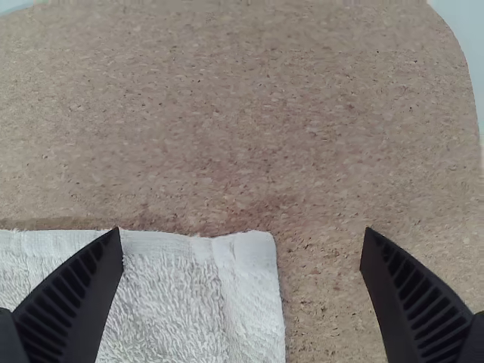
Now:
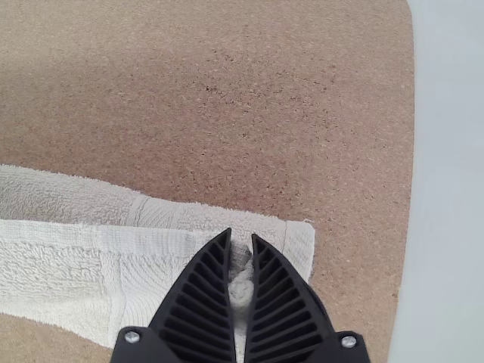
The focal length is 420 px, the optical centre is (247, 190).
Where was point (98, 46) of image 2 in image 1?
out of view
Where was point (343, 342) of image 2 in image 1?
on the gripper
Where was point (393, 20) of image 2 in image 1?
[435, 87]
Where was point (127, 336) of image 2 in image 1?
on the gripper
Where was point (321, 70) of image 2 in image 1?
[310, 269]
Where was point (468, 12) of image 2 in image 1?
out of view
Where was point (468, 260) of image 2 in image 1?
out of view
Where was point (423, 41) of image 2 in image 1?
out of view
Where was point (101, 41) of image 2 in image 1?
out of view
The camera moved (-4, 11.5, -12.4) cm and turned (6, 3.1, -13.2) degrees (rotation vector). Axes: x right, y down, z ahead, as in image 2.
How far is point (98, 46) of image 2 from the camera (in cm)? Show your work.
Match in image 1: out of view, so can't triangulate
Depth ≈ 24.3 cm
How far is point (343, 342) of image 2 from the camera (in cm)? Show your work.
Match in image 1: it moves with the camera, so can't triangulate
Depth ≈ 9.4 cm
